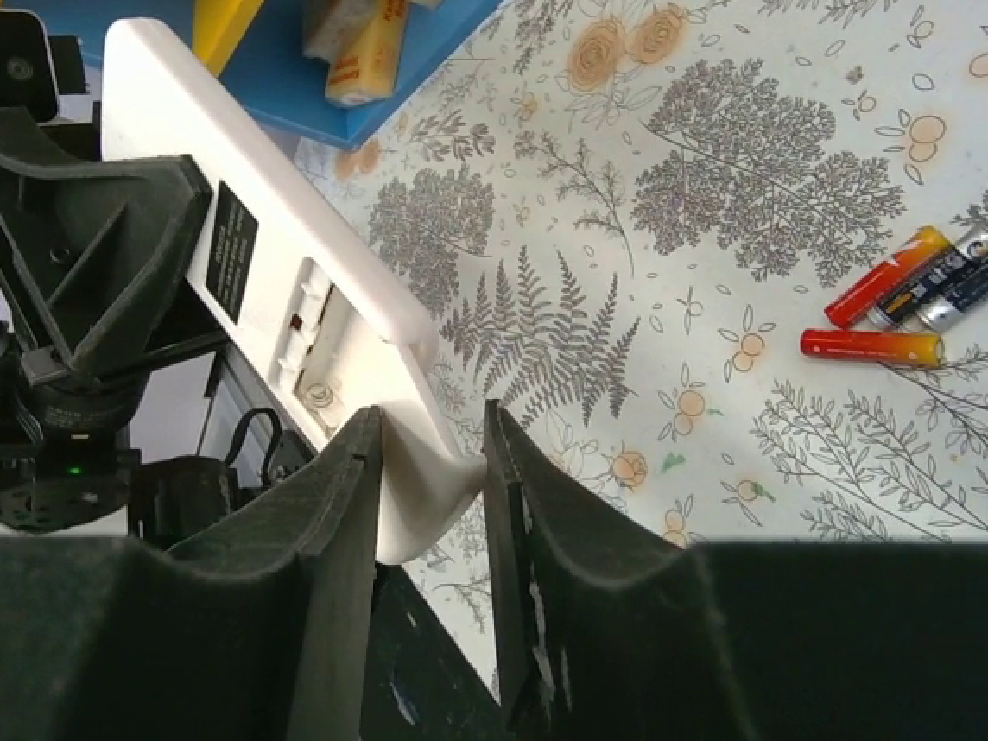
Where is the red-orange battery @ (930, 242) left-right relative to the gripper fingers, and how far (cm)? Measured sideways from the fingers, the position of the red-orange battery @ (930, 242) is 16.2 centimetres to the right.
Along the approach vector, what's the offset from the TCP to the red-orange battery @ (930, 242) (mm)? Moving straight along its axis, the tool tip reaches the level of the red-orange battery @ (930, 242) after 86 millimetres.
